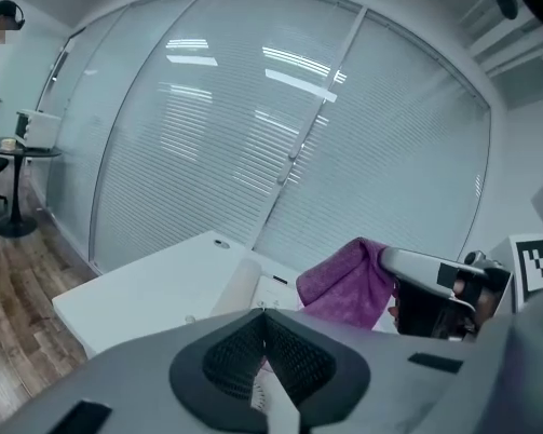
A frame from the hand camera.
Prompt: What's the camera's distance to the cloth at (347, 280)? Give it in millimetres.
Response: 167 millimetres

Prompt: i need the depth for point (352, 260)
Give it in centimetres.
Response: 16.6 centimetres

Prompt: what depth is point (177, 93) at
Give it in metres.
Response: 0.677 metres

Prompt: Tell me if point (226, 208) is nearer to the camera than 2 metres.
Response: yes

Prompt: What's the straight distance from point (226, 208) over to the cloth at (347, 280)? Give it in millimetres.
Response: 622 millimetres

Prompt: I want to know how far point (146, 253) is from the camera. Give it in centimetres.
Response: 76.7 centimetres

